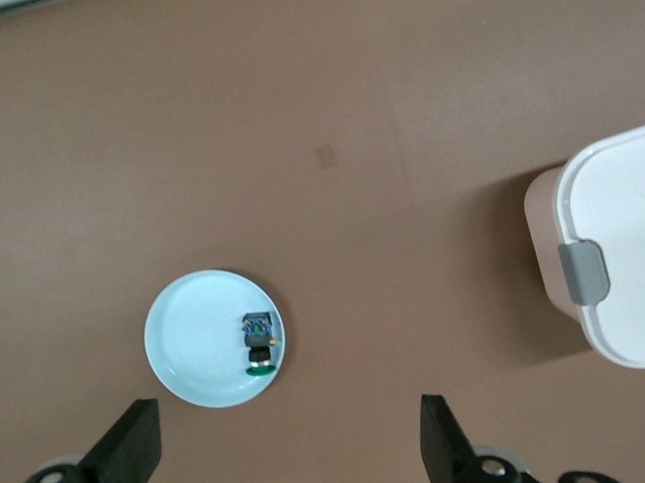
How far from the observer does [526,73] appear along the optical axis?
0.57 metres

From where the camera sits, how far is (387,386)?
1.984 ft

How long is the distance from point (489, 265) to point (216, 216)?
1.213 feet

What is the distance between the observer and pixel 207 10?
56.0 centimetres

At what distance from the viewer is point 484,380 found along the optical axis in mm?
604

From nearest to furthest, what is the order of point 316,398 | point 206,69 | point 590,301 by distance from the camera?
1. point 590,301
2. point 206,69
3. point 316,398

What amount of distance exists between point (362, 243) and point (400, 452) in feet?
0.98

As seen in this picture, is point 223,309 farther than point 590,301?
Yes

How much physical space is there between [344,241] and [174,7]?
1.225 feet

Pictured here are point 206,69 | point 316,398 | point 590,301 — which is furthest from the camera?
point 316,398

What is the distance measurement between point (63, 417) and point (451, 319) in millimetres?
552

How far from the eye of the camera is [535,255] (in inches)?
23.18

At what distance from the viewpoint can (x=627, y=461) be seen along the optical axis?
0.61 metres

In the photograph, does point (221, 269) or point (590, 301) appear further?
point (221, 269)

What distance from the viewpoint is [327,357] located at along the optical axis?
601mm

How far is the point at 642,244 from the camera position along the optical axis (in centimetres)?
43.1

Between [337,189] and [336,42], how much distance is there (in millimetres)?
188

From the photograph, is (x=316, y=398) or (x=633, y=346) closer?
(x=633, y=346)

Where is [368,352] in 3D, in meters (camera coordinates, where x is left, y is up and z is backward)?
(-0.062, -0.151, -0.600)

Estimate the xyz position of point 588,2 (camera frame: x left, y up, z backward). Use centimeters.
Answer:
(-34.2, 30.7, -56.0)

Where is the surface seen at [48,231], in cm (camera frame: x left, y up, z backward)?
(36.8, 1.4, -58.5)

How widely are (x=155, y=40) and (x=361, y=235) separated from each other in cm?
36.9

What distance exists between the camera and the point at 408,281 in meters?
0.59
